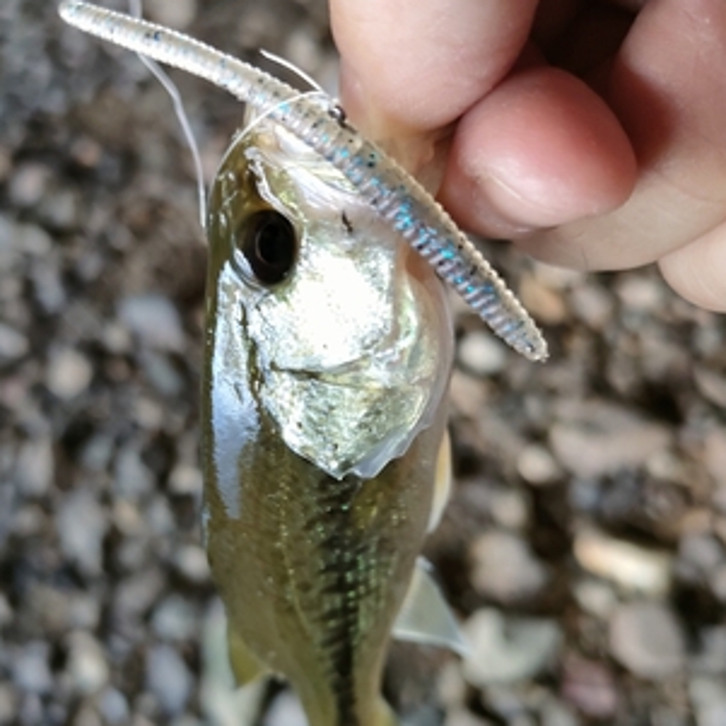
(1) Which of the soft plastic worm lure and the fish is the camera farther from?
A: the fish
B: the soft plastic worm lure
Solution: A
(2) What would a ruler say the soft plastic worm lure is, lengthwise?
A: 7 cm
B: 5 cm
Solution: A
